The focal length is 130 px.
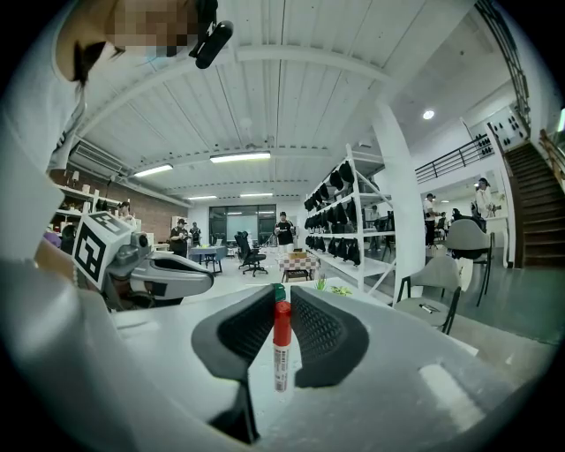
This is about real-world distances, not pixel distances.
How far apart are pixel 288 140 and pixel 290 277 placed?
249.4cm

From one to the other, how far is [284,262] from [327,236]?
76.8 cm

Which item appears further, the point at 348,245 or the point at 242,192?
the point at 242,192

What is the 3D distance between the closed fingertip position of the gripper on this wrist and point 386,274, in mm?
1587

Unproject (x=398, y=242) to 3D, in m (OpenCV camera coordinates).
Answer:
(1.177, 0.209, 1.102)

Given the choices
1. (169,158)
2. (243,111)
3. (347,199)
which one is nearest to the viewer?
(347,199)

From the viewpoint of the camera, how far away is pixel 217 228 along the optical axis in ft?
14.60

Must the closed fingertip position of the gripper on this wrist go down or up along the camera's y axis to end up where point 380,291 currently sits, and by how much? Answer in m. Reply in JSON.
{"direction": "down", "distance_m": 0.925}

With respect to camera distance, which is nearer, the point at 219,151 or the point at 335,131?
the point at 335,131

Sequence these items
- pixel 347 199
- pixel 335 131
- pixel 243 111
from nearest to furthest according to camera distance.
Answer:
pixel 347 199, pixel 243 111, pixel 335 131

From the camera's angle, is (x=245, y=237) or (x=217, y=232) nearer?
(x=245, y=237)

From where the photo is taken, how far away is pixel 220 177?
12.229ft

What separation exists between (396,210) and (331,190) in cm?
112.2

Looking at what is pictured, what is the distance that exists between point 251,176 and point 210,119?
7.188 feet

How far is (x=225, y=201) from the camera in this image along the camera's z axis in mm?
4542

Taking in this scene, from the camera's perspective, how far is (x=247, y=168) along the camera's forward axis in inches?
130.95

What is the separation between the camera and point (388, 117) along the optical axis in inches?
41.26

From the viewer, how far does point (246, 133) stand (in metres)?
2.09

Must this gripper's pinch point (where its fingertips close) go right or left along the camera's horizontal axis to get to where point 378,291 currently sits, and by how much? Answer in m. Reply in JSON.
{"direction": "right", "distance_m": 1.333}

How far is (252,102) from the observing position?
1460 mm

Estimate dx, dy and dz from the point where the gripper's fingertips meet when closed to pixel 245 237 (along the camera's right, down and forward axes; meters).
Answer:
(-0.984, 0.379, 3.397)

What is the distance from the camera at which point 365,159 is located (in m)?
1.27

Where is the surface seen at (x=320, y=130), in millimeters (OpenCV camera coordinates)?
(670, -1611, 2034)

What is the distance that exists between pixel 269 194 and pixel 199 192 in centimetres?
263.4

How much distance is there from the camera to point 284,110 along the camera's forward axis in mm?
1638

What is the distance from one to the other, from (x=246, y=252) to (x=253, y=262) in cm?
34.5

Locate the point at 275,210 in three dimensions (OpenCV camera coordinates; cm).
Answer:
(-23.6, -39.0, 456.4)
